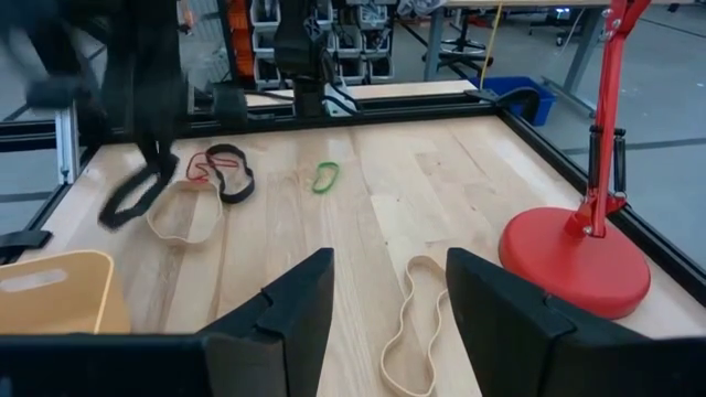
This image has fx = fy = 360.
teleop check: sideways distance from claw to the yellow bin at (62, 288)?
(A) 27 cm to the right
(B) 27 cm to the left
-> (B) 27 cm to the left
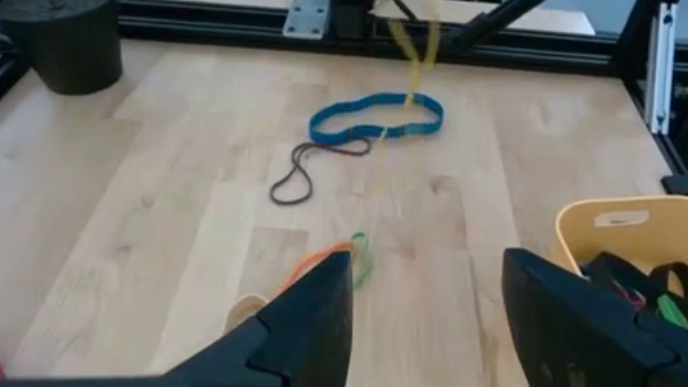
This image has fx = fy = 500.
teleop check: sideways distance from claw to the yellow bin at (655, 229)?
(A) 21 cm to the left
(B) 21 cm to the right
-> (B) 21 cm to the right
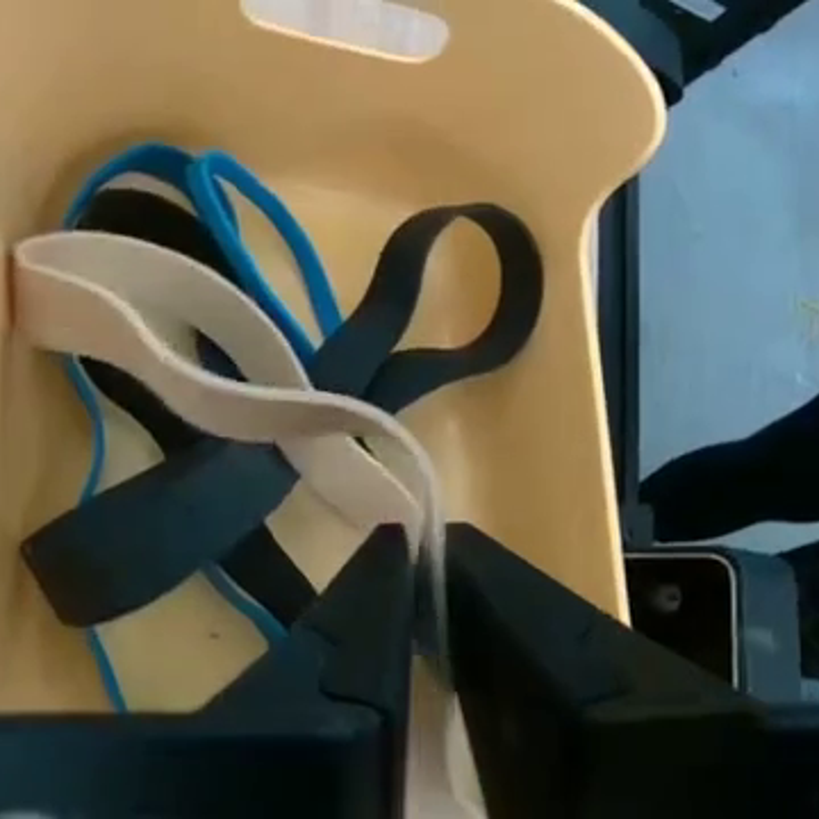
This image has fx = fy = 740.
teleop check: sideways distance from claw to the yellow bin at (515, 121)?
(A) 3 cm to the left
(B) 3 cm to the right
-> (B) 3 cm to the right
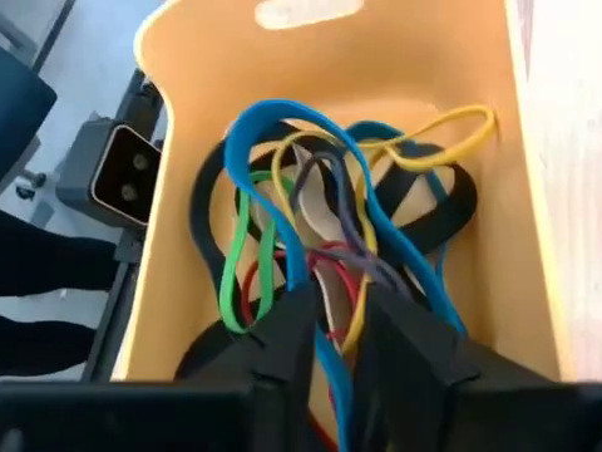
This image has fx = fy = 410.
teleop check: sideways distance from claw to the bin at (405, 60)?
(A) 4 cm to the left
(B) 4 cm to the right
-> (B) 4 cm to the right
